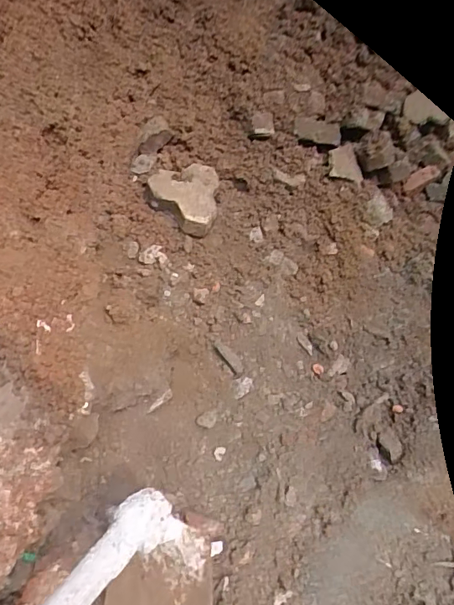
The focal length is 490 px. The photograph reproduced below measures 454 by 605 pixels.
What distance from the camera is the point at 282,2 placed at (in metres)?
1.255

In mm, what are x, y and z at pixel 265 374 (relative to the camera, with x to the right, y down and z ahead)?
(83, 156, 1063)

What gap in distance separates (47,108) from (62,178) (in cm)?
23.6

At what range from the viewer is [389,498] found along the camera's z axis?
89.8 centimetres

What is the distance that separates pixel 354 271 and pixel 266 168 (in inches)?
12.97

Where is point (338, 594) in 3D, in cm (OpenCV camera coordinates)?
(18.5, 48.4, 80.6)

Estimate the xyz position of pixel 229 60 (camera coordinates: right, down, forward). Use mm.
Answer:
(5, -607, 1223)

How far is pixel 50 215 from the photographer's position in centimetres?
108.4

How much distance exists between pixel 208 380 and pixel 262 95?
2.272 ft

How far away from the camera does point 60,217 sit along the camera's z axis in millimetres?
1087

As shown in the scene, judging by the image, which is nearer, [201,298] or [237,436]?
[237,436]

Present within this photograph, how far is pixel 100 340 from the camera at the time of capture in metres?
0.918

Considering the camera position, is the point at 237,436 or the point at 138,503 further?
the point at 237,436

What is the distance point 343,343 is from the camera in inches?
44.36

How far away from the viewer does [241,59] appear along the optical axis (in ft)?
3.937

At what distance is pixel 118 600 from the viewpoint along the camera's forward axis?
685 millimetres

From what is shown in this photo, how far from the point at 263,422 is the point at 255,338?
0.189m

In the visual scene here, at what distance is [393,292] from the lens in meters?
1.166

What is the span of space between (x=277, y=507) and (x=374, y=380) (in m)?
0.369

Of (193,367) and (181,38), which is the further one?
(181,38)

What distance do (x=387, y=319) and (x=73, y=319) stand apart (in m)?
0.705

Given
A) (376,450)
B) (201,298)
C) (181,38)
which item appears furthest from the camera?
(181,38)

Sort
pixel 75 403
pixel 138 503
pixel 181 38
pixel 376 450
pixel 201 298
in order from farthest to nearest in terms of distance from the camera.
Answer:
pixel 181 38 > pixel 201 298 > pixel 376 450 > pixel 75 403 > pixel 138 503
